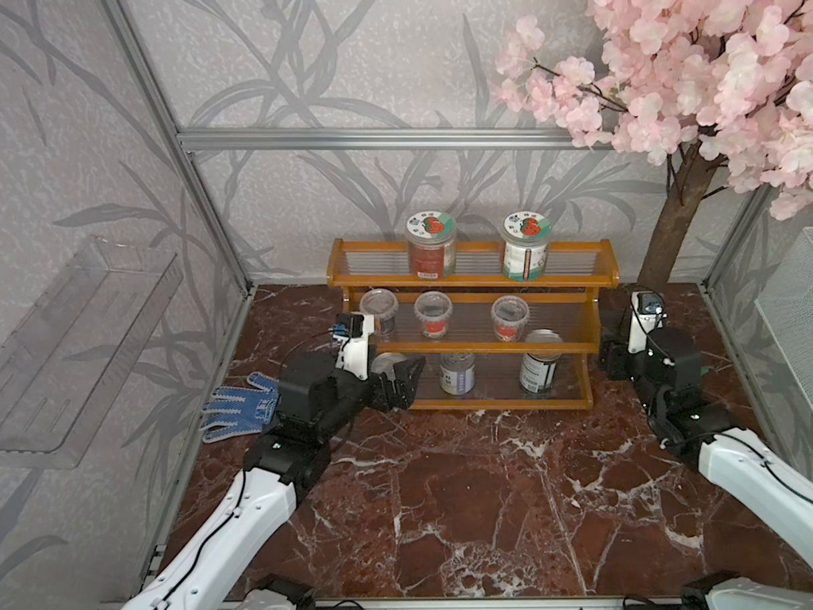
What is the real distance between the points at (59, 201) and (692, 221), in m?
1.012
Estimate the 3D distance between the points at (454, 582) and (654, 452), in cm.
45.1
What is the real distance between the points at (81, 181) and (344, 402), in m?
0.537
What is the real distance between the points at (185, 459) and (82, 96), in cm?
66.1
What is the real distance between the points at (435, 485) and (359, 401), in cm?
31.3
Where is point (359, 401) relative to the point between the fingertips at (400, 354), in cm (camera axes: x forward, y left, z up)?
-10.2, 4.5, -5.8
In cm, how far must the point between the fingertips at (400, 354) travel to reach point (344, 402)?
14.6
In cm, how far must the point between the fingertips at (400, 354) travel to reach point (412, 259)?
15.9
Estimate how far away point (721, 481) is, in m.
0.560
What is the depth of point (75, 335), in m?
0.741
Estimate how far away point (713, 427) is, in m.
0.590
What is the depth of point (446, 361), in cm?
96.3
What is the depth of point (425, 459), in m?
0.941
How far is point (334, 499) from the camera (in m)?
0.886
